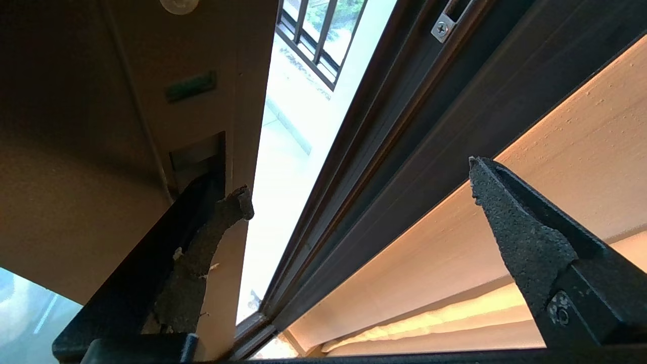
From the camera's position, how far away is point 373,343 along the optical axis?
697mm

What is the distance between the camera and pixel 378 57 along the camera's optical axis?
0.734ft

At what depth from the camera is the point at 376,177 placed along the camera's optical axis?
312mm

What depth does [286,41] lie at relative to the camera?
1.309 meters

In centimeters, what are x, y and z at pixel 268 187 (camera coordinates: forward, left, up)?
(133.2, 23.5, -2.2)

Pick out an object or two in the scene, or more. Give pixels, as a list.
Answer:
- beige wall (539,158)

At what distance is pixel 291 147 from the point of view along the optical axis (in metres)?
1.452

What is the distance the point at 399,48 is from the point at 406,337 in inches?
20.62

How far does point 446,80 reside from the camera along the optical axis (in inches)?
8.37

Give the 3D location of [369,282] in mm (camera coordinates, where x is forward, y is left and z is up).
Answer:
(505, -69, -157)

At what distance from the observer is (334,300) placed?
63.1 centimetres

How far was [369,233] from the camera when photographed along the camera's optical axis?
1.252 feet
